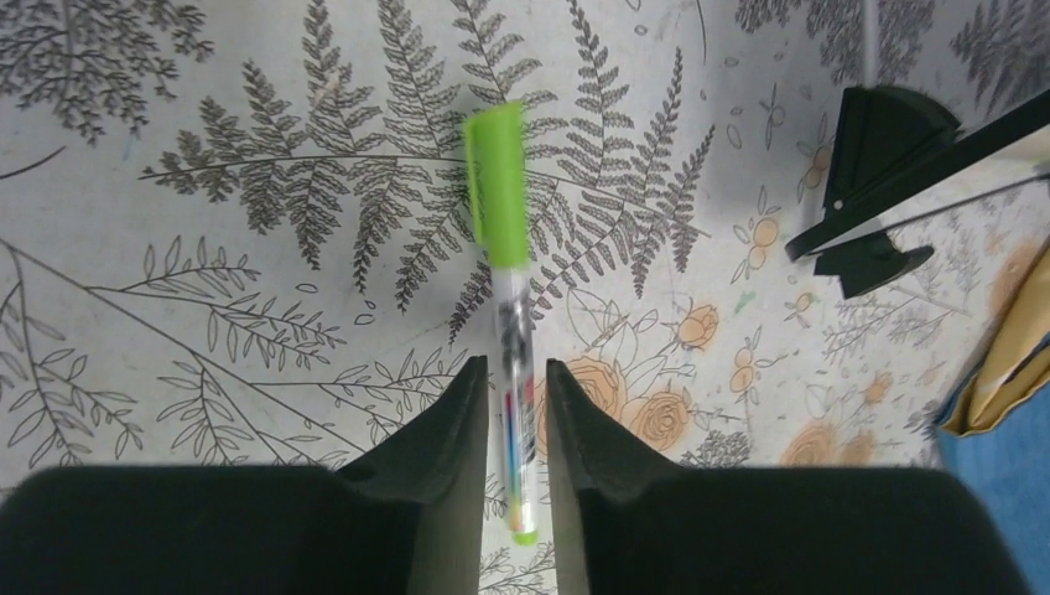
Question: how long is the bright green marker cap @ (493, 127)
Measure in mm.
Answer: I'd put the bright green marker cap @ (493, 127) at 41 mm.

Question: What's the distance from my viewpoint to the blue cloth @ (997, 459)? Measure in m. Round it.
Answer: The depth is 0.31 m.

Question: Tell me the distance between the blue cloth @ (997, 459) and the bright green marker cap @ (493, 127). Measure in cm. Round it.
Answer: ~37 cm

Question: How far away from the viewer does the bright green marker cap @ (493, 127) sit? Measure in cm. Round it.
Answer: Depth: 13 cm.

